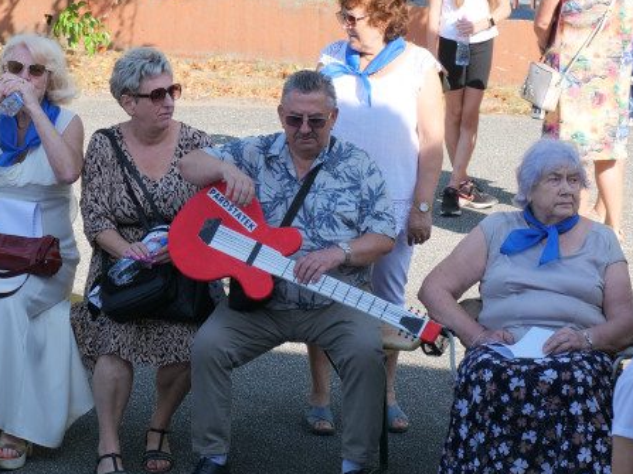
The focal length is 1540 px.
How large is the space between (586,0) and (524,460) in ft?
10.6

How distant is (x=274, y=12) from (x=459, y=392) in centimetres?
807

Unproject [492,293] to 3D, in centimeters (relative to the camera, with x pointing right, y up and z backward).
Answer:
(60, -19, -540)

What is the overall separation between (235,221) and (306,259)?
29cm

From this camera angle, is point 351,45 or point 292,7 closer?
point 351,45

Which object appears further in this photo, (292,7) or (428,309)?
(292,7)

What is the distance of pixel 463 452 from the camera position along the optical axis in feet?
17.1

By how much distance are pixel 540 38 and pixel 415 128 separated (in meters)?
1.89

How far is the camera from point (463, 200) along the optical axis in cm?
930

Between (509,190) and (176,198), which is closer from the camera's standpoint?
(176,198)

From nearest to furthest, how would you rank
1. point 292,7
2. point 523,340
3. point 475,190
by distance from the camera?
1. point 523,340
2. point 475,190
3. point 292,7

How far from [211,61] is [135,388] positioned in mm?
6746

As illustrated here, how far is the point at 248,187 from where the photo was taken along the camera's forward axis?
18.0 feet

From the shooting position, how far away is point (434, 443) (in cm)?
607

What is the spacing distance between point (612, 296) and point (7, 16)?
30.2ft

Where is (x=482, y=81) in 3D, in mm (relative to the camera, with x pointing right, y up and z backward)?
(983, 929, -9251)

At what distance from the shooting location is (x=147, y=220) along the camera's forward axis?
5.73 metres

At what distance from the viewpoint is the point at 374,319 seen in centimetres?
558

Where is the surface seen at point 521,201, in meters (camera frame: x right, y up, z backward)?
(0.71, 0.12, -5.41)

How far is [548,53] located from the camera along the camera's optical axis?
784 cm

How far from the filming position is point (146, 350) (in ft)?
18.8

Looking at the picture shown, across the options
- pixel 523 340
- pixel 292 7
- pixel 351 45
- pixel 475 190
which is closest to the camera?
pixel 523 340

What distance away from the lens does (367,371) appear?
5.45 m
